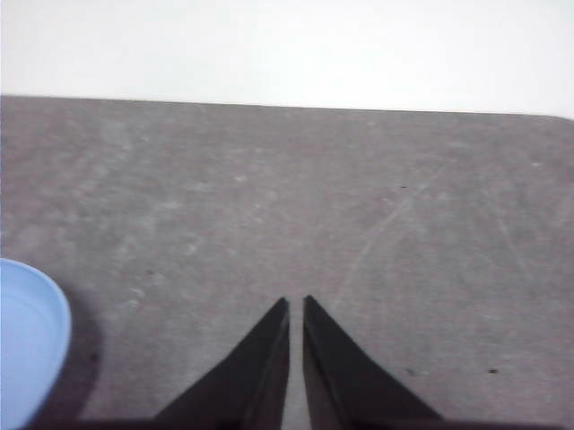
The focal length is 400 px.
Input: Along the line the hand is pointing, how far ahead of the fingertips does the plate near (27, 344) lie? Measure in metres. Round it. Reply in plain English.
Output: Looking down the gripper's axis, the fingertips are behind the plate near (27, 344) by 0.11 metres.
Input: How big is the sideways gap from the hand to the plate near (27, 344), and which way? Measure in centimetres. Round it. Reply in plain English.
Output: Compared with the fingertips, the plate near (27, 344) sits off to the side by 17 centimetres left.
